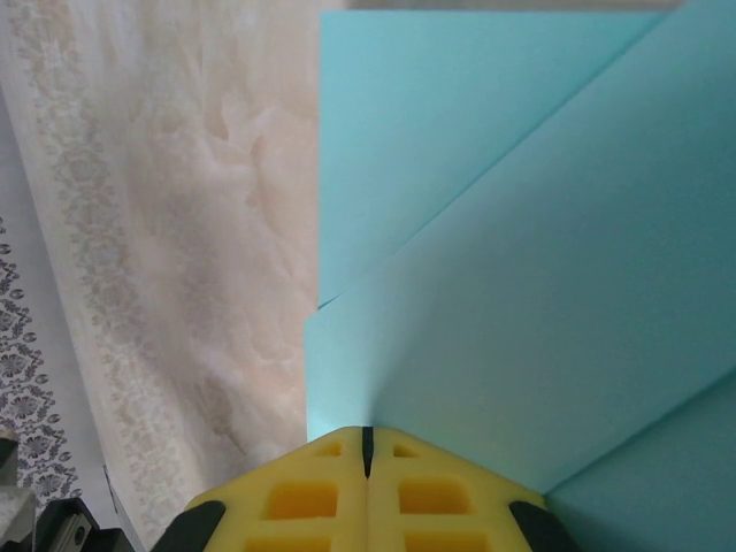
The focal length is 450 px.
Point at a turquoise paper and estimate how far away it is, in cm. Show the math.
Pixel: (560, 307)
Edge pixels: (484, 175), (678, 404)
Size in the image = sqrt((678 - 484)^2 + (404 - 175)^2) = 300 px
Real size ≈ 3.8 cm
Depth = focal length * real size / size in the image = 450 * 3.8 / 300 = 5.7 cm
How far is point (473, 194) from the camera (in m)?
0.066
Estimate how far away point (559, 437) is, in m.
0.065
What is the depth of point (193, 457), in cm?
22.4
